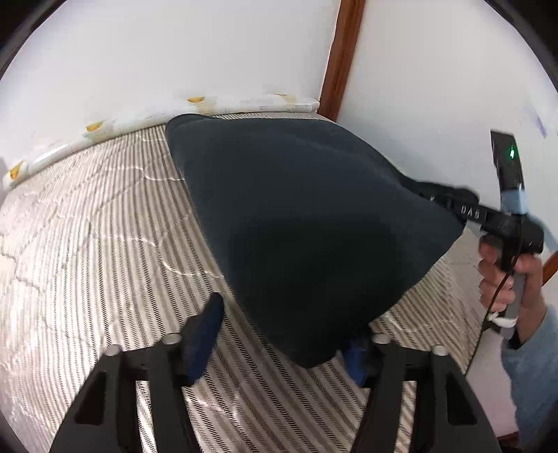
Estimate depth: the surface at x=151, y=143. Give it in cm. Looks like 30.7 centimeters.
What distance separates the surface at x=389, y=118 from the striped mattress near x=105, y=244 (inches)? Approximately 27.3 inches.
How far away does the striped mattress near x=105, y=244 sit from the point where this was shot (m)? 0.162 meters.
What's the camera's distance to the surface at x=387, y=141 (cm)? The camera is 52.1 centimeters from the surface at x=387, y=141.
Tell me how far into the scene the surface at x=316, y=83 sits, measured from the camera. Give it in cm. Looks like 54.9 centimeters.
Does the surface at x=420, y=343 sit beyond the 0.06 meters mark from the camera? Yes
